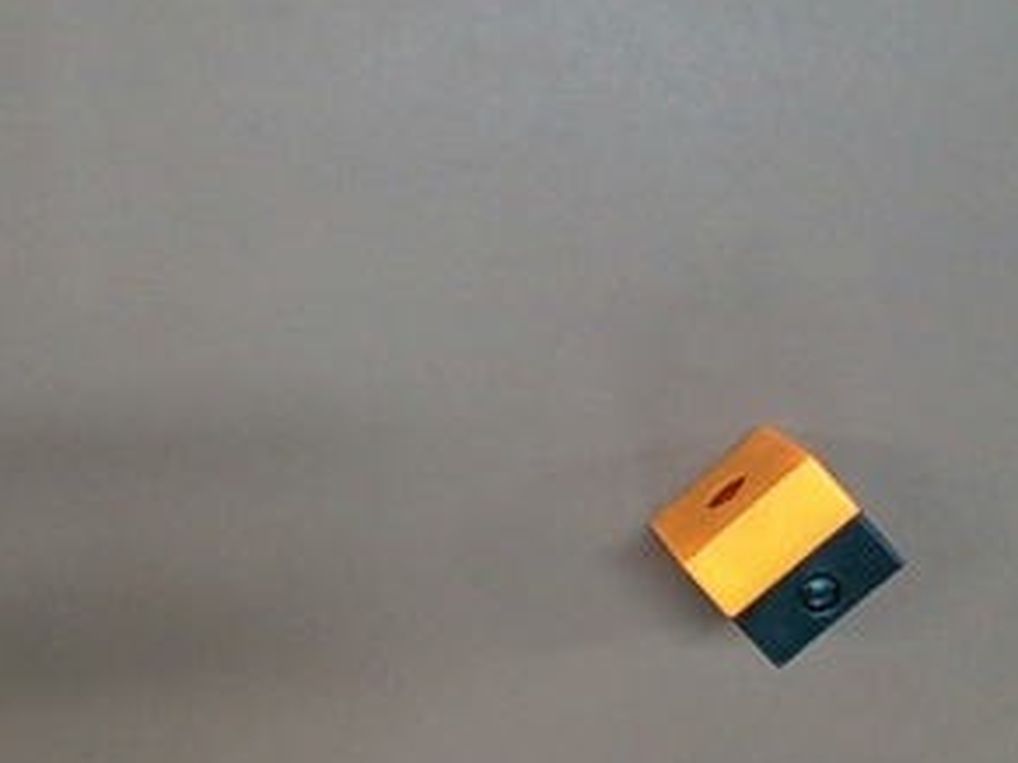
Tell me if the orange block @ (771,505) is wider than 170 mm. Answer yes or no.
no
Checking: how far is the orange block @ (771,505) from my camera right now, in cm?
56.5
